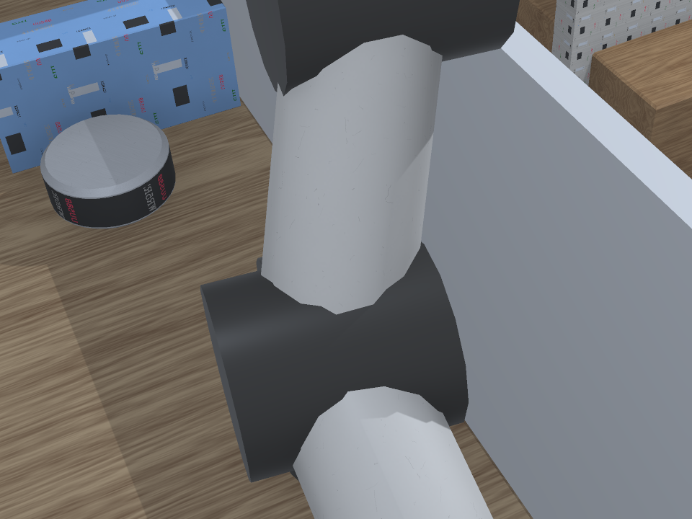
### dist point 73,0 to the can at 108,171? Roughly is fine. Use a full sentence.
The actual distance between point 73,0 and the can at 108,171 is close to 28 cm.

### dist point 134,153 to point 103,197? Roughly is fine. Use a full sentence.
The actual distance between point 134,153 and point 103,197 is close to 4 cm.

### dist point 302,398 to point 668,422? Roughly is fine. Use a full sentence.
The actual distance between point 302,398 and point 668,422 is close to 30 cm.

